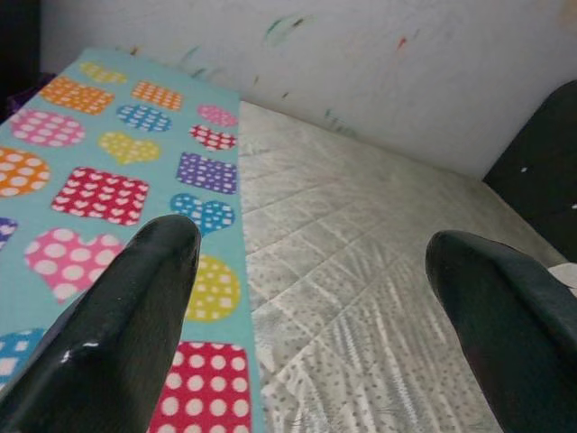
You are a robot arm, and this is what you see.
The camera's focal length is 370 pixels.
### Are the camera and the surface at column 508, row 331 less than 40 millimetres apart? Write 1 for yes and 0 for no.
0

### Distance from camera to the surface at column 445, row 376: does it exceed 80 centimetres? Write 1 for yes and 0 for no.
0

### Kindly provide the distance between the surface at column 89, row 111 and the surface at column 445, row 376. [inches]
34.2 inches.

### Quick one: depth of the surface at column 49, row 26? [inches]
42.1 inches.

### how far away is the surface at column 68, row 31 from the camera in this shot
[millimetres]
1084 millimetres.

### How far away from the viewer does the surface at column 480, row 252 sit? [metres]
0.080 metres.

